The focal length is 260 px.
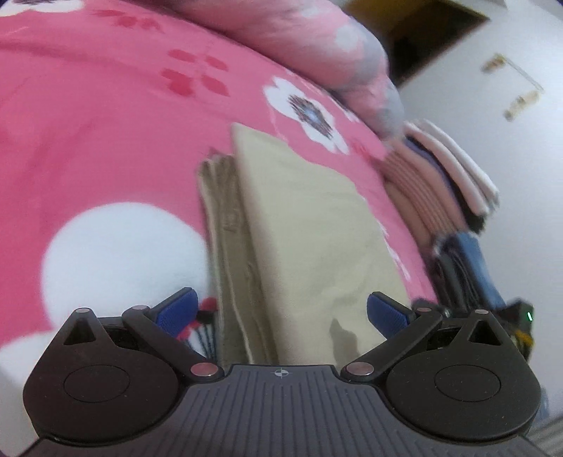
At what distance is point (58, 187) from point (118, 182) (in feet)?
0.135

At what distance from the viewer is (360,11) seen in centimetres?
151.3

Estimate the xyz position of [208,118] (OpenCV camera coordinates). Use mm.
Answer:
(-79, -121, 254)

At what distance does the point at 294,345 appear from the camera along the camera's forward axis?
0.373 feet

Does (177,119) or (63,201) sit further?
(177,119)

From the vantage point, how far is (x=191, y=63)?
304mm

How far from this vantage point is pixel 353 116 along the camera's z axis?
2.690 feet

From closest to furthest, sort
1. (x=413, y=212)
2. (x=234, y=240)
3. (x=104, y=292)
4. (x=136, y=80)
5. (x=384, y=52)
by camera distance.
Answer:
(x=104, y=292) → (x=234, y=240) → (x=136, y=80) → (x=413, y=212) → (x=384, y=52)

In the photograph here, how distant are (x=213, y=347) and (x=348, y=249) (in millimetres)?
124

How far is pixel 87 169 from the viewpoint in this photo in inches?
5.05

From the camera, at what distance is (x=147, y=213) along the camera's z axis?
14.7 cm

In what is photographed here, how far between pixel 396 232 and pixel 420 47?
209.9 centimetres

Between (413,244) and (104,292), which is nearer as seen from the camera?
(104,292)

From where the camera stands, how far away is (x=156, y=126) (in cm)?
19.1

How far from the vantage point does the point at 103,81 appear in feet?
0.555

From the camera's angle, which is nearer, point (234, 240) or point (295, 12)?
point (234, 240)

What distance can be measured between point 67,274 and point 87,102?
0.142 m

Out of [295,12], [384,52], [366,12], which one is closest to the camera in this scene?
[295,12]

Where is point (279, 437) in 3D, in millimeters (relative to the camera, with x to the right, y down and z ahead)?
(-1, 40, 41)

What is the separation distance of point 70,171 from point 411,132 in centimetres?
64.8

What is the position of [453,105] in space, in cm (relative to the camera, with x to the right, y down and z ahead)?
(112.3, -84.6, 134.0)

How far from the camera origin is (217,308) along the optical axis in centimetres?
14.9

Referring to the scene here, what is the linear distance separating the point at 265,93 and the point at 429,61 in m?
1.929
